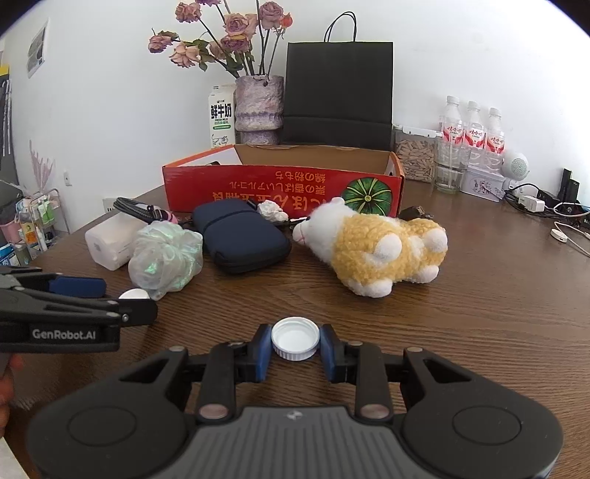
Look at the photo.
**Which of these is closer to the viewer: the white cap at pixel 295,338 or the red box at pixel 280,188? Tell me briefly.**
The white cap, it seems.

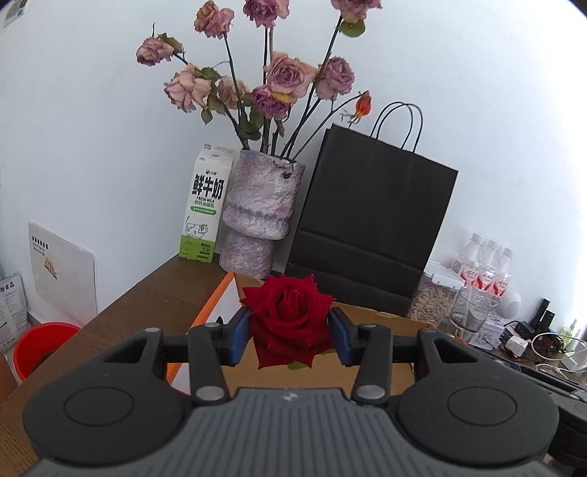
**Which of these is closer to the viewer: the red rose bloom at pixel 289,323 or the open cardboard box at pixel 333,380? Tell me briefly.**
The red rose bloom, it seems.

